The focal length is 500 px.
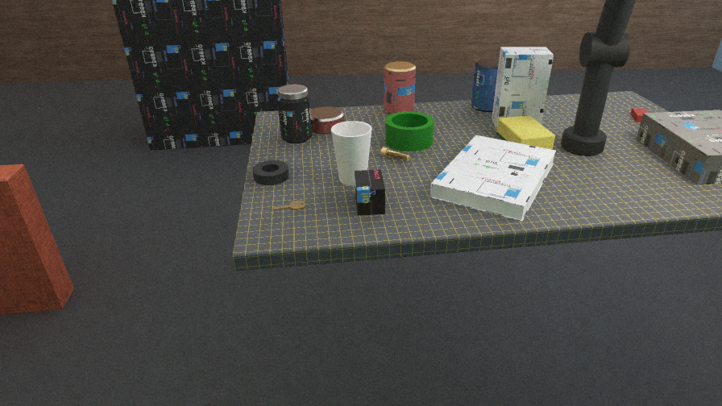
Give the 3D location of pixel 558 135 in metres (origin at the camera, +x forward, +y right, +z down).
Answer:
(1.084, 0.427, -0.145)

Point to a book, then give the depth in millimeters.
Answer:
(495, 176), 870 millimeters

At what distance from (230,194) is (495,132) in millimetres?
1368

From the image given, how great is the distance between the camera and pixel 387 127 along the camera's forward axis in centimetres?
103.6

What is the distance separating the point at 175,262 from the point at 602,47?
1.468 metres

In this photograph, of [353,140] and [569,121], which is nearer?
[353,140]

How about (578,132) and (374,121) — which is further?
(374,121)

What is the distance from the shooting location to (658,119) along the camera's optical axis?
1001 millimetres

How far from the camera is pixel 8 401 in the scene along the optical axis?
1276mm

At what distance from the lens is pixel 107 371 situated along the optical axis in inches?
53.23

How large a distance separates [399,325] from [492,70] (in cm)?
76.6

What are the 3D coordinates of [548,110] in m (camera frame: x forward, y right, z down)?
(1.212, 0.452, -0.223)

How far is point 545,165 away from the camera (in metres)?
0.903

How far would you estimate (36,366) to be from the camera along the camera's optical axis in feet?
4.495

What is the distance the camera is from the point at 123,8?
2215mm

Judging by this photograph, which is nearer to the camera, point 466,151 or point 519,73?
point 466,151

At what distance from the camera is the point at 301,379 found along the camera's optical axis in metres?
1.321

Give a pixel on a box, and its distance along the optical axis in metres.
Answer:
(370,192), 0.800 metres

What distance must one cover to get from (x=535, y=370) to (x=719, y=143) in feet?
2.371
